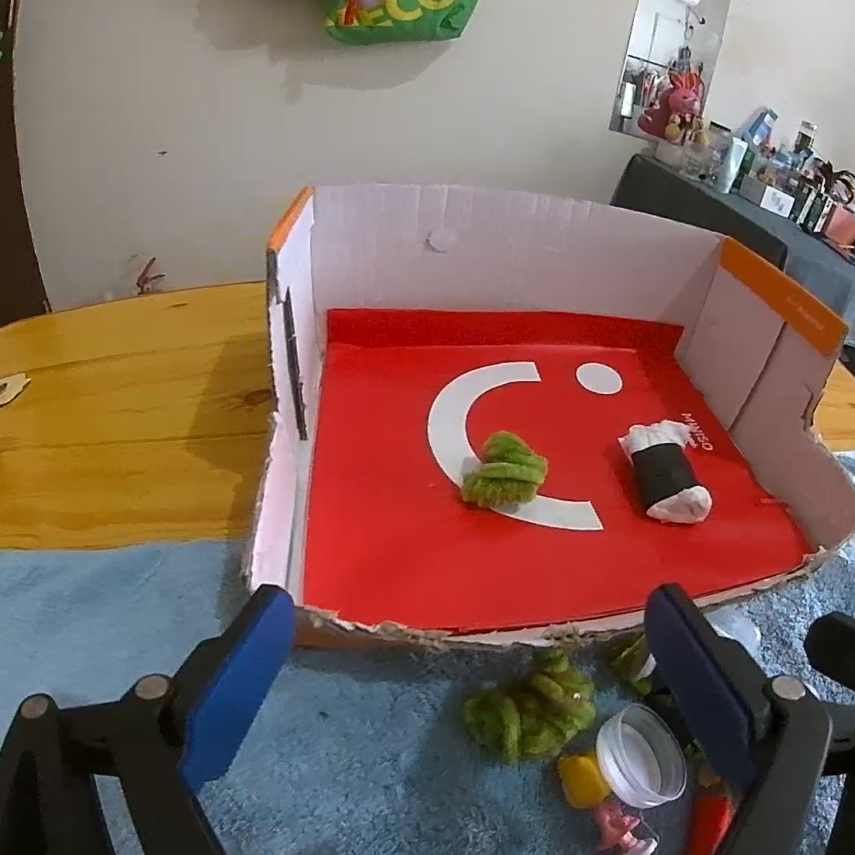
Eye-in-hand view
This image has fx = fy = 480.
closer to viewer the cardboard box located at (759, 345) vs the green fuzzy toy located at (513, 471) ... the green fuzzy toy
the blue towel or the black-and-white roll located at (672, 496) in front ... the blue towel
grip width for the green fuzzy toy located at (513, 471) ... 2.8 cm
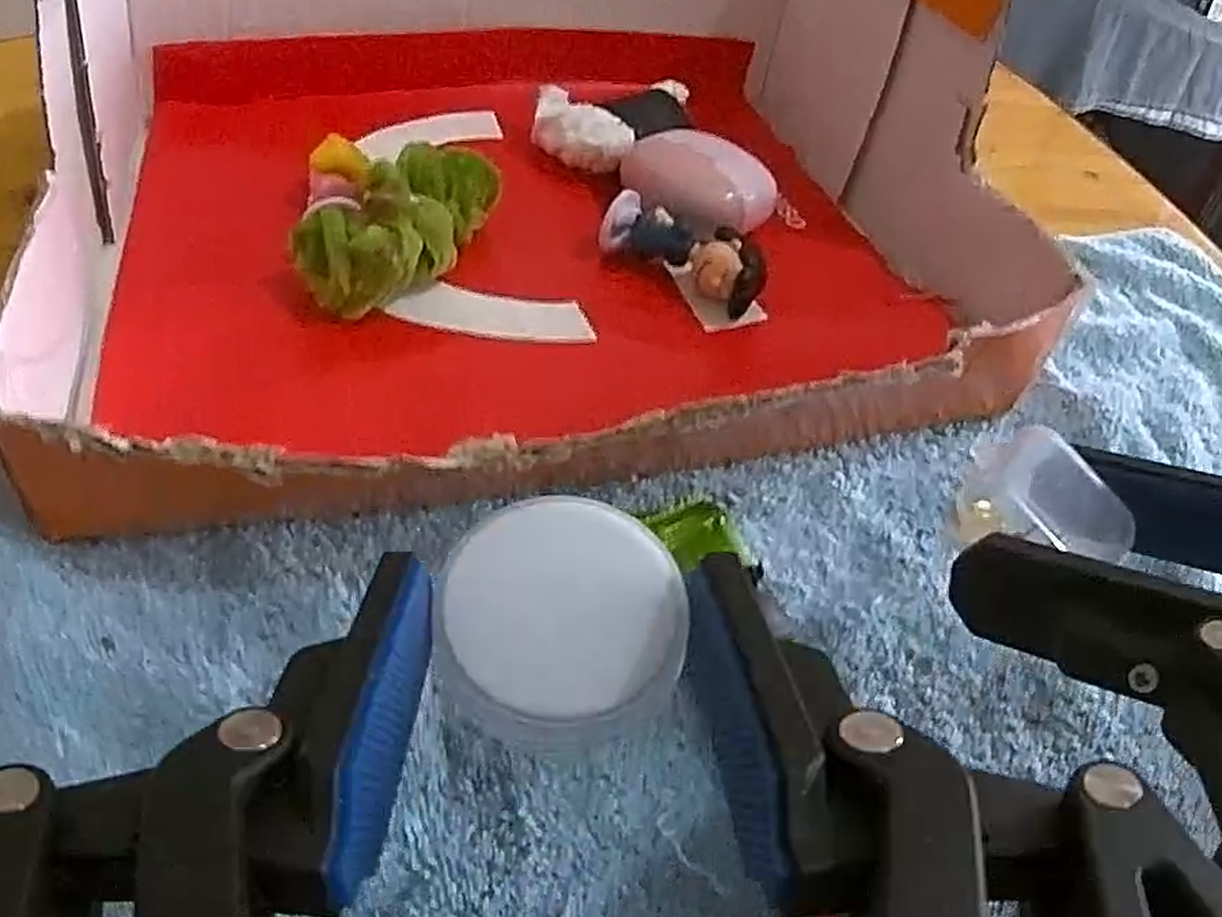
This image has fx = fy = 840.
closer to viewer the cardboard box located at (869, 25) vs the small doll located at (727, 264) ... the small doll
grip width for the green plush located at (424, 203) ... 3.4 cm
